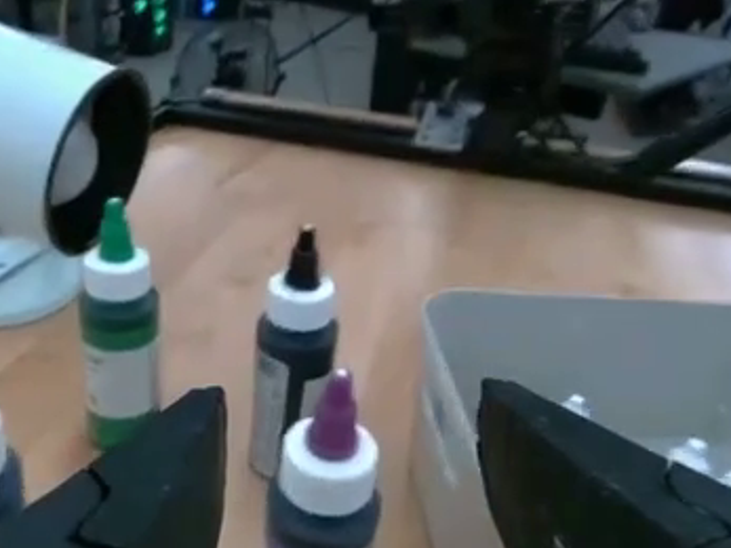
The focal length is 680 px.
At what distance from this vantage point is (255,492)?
300 mm

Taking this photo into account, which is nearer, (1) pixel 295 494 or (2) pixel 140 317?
(1) pixel 295 494

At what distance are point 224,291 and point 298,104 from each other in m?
0.431

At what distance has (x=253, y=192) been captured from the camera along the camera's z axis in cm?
61.0

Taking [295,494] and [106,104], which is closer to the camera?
[295,494]

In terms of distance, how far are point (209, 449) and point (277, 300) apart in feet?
0.608

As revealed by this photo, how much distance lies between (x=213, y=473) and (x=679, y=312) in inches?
12.05

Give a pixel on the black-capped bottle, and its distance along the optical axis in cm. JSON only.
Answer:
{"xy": [295, 342], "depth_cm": 27.4}

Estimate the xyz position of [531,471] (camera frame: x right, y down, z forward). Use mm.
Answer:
(21, 25, 89)

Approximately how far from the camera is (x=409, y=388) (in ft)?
1.262

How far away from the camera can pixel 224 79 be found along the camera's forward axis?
9.371ft

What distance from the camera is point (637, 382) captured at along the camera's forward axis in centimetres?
35.8

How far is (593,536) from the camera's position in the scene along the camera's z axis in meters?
0.076

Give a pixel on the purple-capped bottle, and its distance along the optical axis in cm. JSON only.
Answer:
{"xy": [327, 479], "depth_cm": 18.1}

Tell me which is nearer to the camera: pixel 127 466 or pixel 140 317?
pixel 127 466

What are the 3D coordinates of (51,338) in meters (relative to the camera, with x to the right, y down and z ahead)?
(-0.183, 0.037, 0.377)

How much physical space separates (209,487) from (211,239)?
0.444 m

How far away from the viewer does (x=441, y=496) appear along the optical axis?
266mm

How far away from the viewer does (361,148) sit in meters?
0.743
